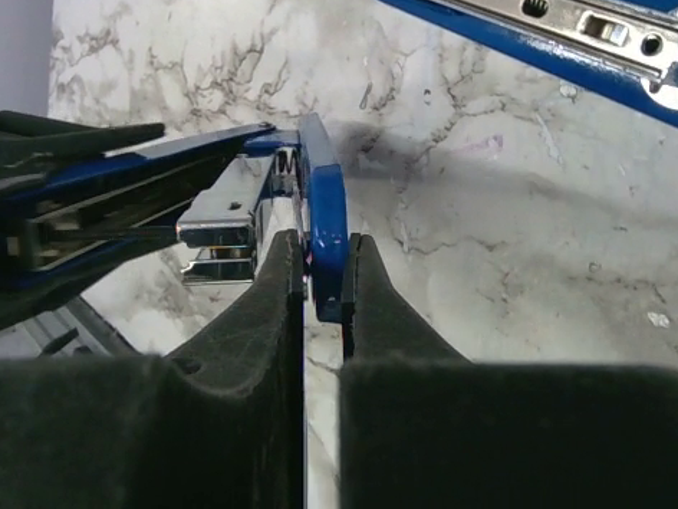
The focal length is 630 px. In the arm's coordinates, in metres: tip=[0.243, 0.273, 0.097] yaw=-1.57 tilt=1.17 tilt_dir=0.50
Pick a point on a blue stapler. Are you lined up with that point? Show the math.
Blue stapler: pixel (675, 46)
Where the gripper would land if lowered vertically: (541, 236)
Error right in the picture ≈ 0.057 m
Error up in the picture ≈ 0.047 m
Picture right, in the arm's axes = (cos(yaw), sin(yaw)) = (cos(-1.57), sin(-1.57)) = (0.001, -1.000)
Picture up, in the arm's axes = (-sin(yaw), cos(yaw)) = (1.000, 0.001)
Move = error right × picture right + error up × picture up = 0.057 × (0.001, -1.000) + 0.047 × (1.000, 0.001) = (0.047, -0.057) m
Goal = tip + move = (0.243, 0.273) + (0.047, -0.057) = (0.290, 0.216) m
Distance to move = √(0.047² + (-0.057)²) = 0.074 m
Lined up (within 0.02 m)? 0.074 ≥ 0.02, so no
